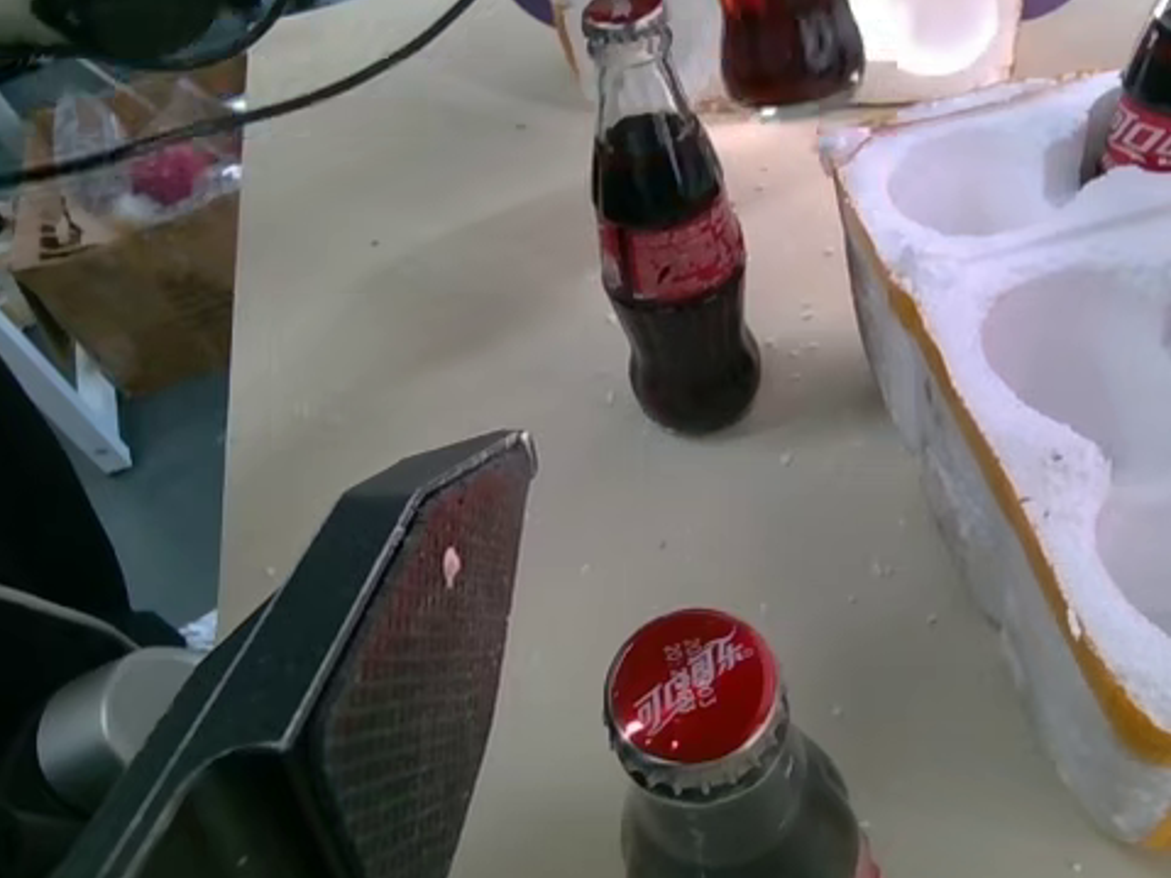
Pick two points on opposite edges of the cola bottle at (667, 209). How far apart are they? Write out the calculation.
Actual size ~ 4.5 cm
Edges: (599, 219), (728, 202)
Size in the image = sqrt((728 - 599)**2 + (219 - 202)**2) = 130 px
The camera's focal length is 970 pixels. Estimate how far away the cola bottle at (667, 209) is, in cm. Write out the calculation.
Distance = focal length * actual size / size in the image = 970 * 4.5 / 130 = 33.6 cm
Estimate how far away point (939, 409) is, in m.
0.305
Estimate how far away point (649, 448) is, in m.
0.409
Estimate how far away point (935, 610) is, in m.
0.338
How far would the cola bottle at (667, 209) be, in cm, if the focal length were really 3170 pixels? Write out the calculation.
Distance = focal length * actual size / size in the image = 3170 * 4.5 / 130 = 109.7 cm
